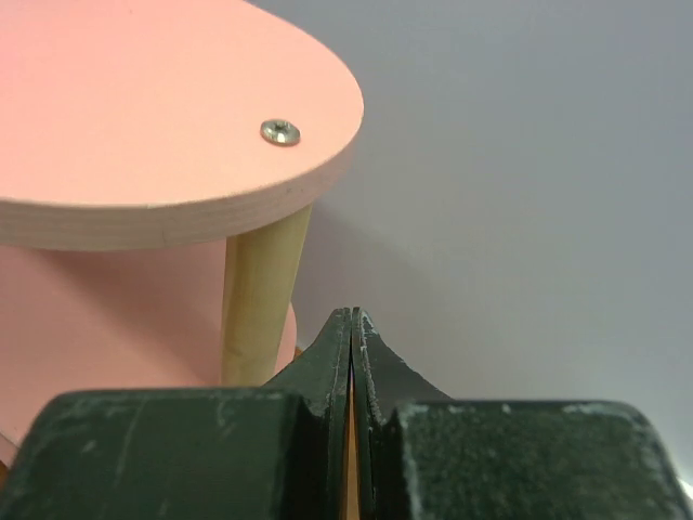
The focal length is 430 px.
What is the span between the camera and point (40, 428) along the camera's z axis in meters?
0.03

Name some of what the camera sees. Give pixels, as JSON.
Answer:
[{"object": "small metal screw", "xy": [280, 132]}]

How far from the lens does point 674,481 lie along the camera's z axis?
30 millimetres

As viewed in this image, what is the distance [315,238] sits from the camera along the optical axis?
44.2 centimetres

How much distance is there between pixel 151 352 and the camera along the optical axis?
0.25 m

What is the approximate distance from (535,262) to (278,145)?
0.794ft

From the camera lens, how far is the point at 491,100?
27.7cm

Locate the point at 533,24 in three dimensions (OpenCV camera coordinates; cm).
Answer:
(10.4, -14.1, 24.5)

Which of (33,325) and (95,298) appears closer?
(33,325)

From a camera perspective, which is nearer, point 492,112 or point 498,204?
point 492,112

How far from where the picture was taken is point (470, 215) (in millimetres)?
328

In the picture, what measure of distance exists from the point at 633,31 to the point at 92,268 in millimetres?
353

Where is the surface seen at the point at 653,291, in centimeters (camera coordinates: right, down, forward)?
(19.5, 1.6, 27.6)

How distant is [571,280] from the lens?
304mm

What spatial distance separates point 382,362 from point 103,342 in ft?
0.72

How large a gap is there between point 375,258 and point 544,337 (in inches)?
6.41

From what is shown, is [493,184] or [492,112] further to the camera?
[493,184]

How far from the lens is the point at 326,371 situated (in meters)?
0.09
